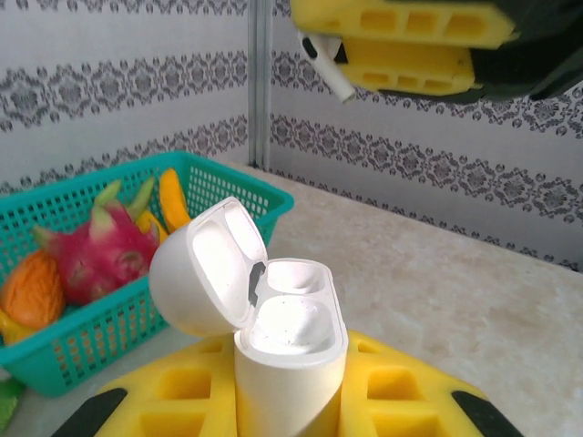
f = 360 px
(1) I'd like to know which is nearer the camera: the point at x=526, y=400 or the case near x=291, y=360. Answer in a sentence.
Solution: Measured from the camera, the closer of the point at x=526, y=400 and the case near x=291, y=360 is the case near x=291, y=360.
(2) How far is the lid near x=196, y=269 from me, looking through this camera? Report lengths in millimetres. Answer in a sentence.
Solution: From the lens, the lid near x=196, y=269 is about 58 millimetres away.
(3) is the point at x=489, y=164 more distant from the lens than the point at x=543, y=337
Yes or no?
Solution: Yes.
